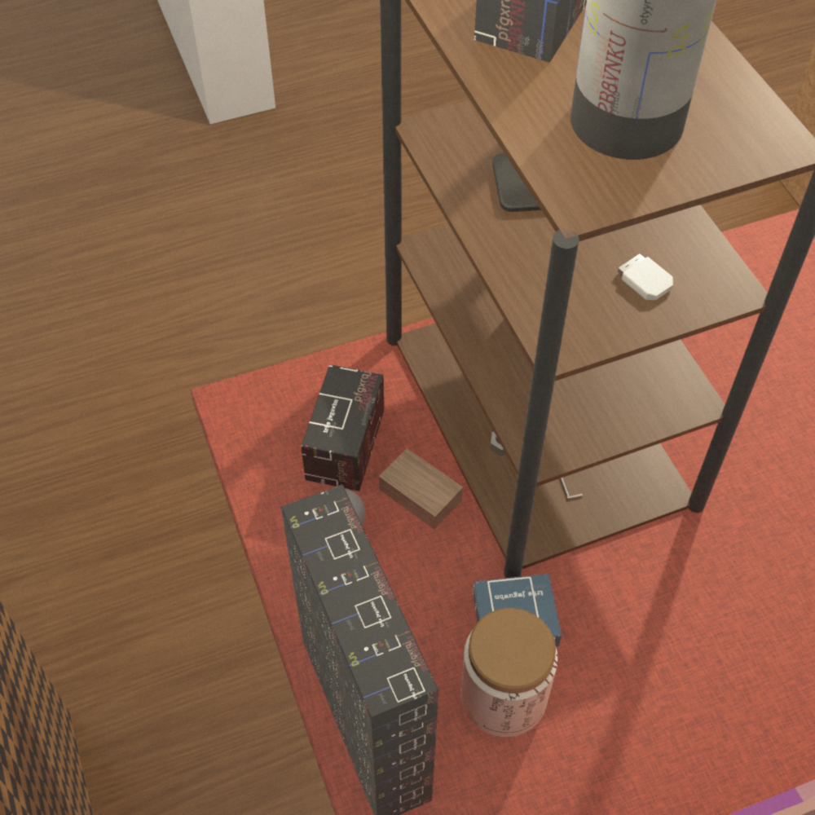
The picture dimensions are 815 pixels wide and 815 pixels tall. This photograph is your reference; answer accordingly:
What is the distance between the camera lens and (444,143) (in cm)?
115.0

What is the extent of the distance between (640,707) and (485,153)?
56.7 cm

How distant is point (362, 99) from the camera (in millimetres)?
2871

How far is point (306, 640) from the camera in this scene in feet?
3.86

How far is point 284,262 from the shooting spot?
256.4cm

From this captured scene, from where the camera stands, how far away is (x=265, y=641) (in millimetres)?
2052

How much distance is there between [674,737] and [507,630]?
0.708 feet

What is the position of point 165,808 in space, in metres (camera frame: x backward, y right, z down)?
(-1.886, -0.386, 0.639)

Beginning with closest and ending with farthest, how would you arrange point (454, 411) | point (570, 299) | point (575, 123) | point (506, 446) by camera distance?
point (575, 123) → point (570, 299) → point (506, 446) → point (454, 411)

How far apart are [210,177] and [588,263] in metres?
1.81

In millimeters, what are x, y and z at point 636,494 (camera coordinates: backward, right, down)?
(-1315, 254, 96)

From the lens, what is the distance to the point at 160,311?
8.142 feet

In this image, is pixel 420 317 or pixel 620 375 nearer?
pixel 620 375

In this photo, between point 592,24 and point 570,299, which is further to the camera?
point 570,299

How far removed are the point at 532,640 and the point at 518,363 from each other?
0.935ft

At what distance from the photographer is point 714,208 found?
266.1cm

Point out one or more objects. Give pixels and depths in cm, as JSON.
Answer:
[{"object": "jar", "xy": [508, 671], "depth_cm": 107.4}]

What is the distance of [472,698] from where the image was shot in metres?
1.12
